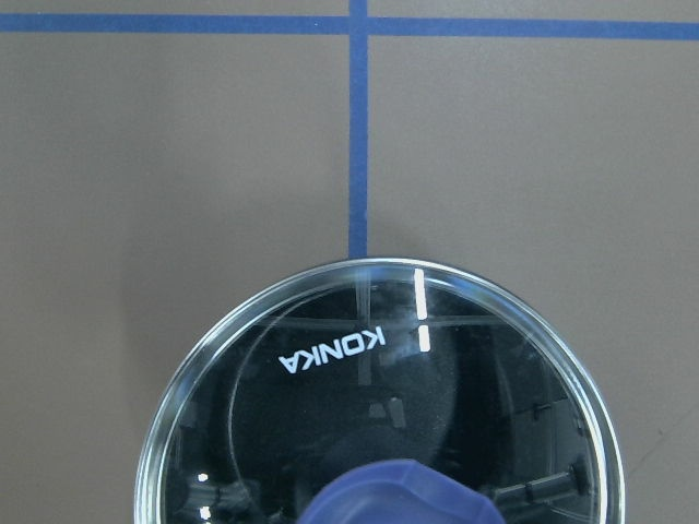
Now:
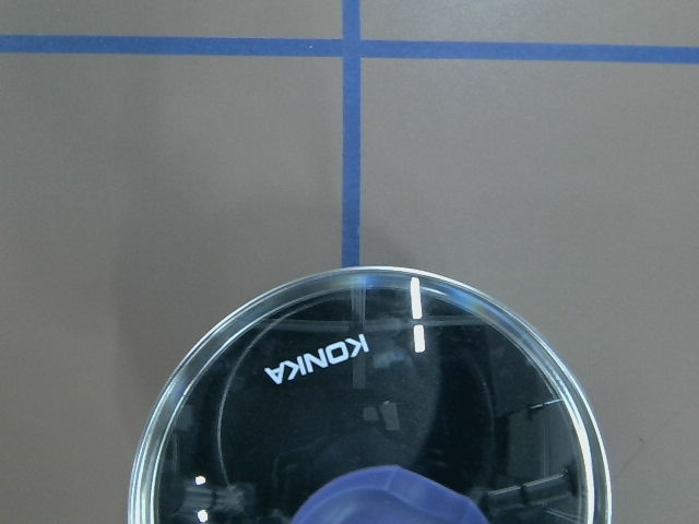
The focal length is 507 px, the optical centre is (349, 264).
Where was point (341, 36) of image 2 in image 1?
[347, 13]
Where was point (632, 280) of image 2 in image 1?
[651, 266]
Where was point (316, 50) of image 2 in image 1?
[321, 28]
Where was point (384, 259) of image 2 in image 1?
[393, 244]
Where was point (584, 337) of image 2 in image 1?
[601, 326]
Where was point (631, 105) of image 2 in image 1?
[650, 84]
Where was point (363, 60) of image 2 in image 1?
[370, 38]
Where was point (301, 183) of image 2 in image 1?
[307, 166]
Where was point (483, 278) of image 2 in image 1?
[495, 264]
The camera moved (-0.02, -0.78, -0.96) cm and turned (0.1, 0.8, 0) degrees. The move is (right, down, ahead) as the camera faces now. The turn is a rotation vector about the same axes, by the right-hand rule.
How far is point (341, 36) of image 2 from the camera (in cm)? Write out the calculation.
Match in image 1: (347, 13)
Lens distortion: small
Corrected for the turn = (347, 13) rotated by (-0.1, -0.8, 0) degrees = (340, 14)
Parallax in y = 14 - 36 = -22 px
Pixels from centre = 14 - 264 = -250 px
Depth = (focal length * move down - pixels from centre * move ahead) / parallax = (507 * (-0.78) - (-250) * (-0.96)) / (-22) = (-395.46 - 240) / (-22) = -635.46 / (-22) = 28.9 cm
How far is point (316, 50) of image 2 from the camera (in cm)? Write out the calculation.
Match in image 1: (321, 28)
Lens distortion: small
Corrected for the turn = (321, 28) rotated by (-0.1, -0.8, 0) degrees = (314, 29)
Parallax in y = 29 - 50 = -21 px
Pixels from centre = 29 - 264 = -235 px
Depth = (focal length * move down - pixels from centre * move ahead) / parallax = (507 * (-0.78) - (-235) * (-0.96)) / (-21) = (-395.46 - 225.6) / (-21) = -621.06 / (-21) = 29.6 cm
